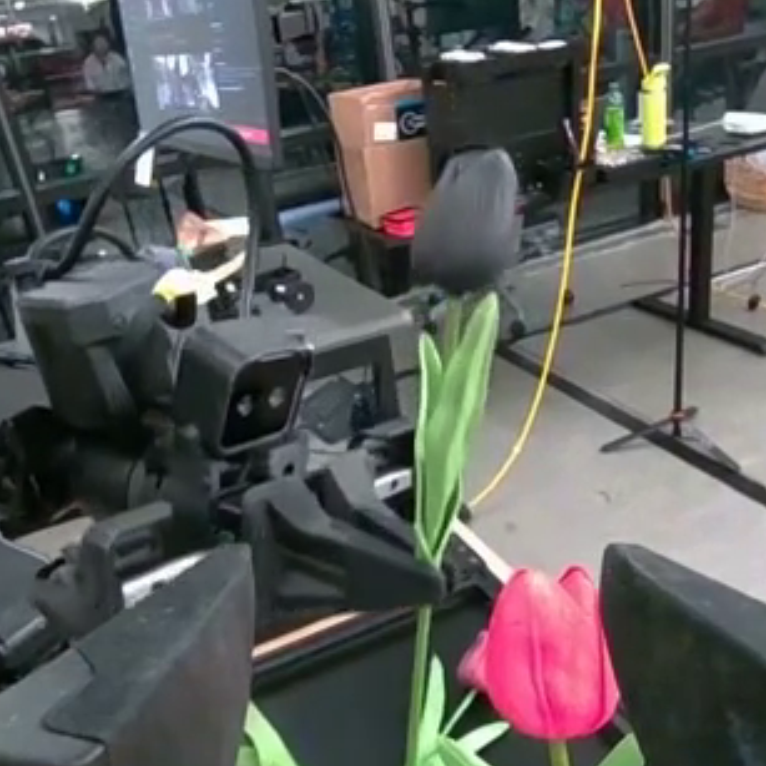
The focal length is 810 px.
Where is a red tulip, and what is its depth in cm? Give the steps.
Pixel: (540, 652)
Edges: (516, 572), (551, 738)
Size in pixels = √((551 - 516)² + (738 - 572)²) = 170 px
Actual size ≈ 4.4 cm
Distance from the camera = focal length × actual size / size in pixels = 810 × 4.4 / 170 = 21.0 cm
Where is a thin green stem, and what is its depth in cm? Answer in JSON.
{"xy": [557, 747], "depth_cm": 21.7}
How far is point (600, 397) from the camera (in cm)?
286.9
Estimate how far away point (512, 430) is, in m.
2.745
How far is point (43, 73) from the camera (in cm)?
314.1
